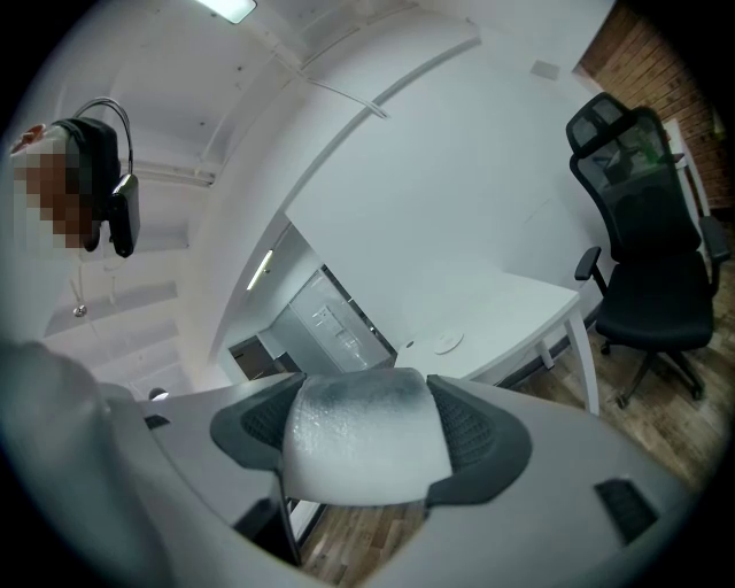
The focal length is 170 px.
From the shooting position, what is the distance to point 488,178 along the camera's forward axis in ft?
2.631

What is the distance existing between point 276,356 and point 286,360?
3.819 metres

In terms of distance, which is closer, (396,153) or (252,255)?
(396,153)

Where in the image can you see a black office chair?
[649, 231]

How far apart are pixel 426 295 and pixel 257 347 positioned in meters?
5.590

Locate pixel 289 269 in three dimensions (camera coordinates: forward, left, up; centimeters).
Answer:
(413.6, 190.7, 58.6)

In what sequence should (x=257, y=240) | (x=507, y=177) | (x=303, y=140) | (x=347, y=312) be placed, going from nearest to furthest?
(x=507, y=177) → (x=303, y=140) → (x=257, y=240) → (x=347, y=312)

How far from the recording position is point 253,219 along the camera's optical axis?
1433mm

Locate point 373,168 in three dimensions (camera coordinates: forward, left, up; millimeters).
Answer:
(1021, -55, 840)

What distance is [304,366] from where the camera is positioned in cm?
514.9

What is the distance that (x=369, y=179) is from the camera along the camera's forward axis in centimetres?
104.9

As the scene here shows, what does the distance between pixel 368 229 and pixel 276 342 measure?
5.460 metres

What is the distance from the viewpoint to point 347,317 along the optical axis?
411.2 centimetres

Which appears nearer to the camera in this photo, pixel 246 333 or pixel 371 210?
pixel 371 210

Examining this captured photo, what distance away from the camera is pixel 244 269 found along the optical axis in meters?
1.632

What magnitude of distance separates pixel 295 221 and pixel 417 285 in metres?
1.088

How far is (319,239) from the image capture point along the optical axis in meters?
1.272

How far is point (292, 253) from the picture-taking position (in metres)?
3.898
